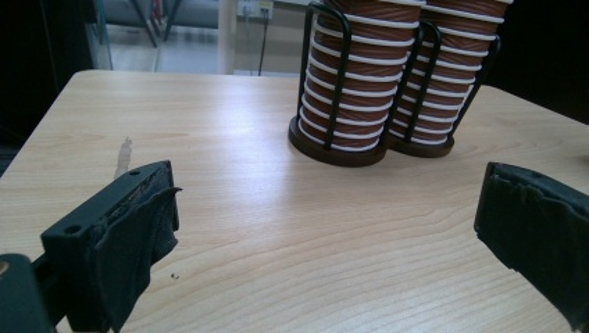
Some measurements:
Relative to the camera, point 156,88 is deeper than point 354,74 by 141 mm.
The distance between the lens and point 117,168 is 239 mm.
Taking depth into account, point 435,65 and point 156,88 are 331 mm apart.
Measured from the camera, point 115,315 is 64 mm away.
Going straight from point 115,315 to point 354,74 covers 231 mm.
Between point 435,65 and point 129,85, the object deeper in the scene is point 129,85.
